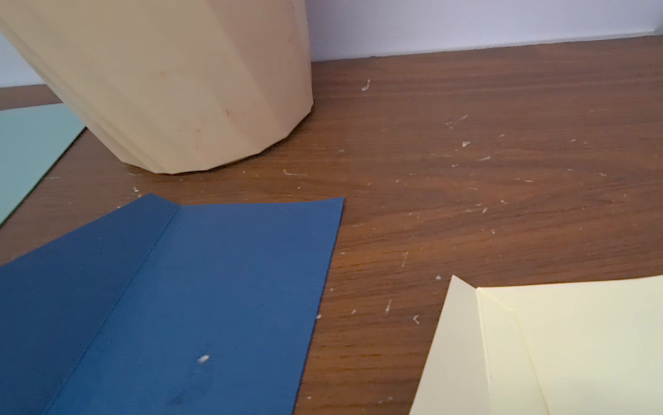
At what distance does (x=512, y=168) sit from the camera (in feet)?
0.954

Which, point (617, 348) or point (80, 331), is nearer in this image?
point (617, 348)

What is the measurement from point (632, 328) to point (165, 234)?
0.964ft

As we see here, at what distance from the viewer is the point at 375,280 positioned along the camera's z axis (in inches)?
9.41

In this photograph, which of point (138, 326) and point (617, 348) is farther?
point (138, 326)

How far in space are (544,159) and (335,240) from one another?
0.554 feet

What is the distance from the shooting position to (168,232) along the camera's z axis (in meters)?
0.307

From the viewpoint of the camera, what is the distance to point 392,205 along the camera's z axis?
11.30 inches

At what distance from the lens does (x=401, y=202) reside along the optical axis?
288 millimetres

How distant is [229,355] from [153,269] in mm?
90

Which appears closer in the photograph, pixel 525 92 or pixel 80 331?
pixel 80 331

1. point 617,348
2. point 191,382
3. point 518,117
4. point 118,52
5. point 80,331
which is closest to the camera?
point 617,348

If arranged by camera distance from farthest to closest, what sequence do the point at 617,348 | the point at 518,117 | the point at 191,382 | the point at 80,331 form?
the point at 518,117 > the point at 80,331 > the point at 191,382 > the point at 617,348

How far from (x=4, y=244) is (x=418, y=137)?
0.989ft

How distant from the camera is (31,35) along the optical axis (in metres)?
0.276

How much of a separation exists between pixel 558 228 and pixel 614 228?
0.035m

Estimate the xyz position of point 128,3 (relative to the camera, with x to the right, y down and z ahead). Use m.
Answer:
(-0.107, -0.103, 0.263)

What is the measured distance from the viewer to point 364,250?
26.0 cm

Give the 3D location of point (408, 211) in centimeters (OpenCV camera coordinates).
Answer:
(5.5, 0.3, 27.8)

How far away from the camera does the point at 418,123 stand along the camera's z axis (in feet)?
1.181

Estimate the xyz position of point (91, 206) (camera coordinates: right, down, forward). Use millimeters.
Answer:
(-170, 2, 344)

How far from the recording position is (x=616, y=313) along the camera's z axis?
0.607ft

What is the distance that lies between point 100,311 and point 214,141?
13.6 cm
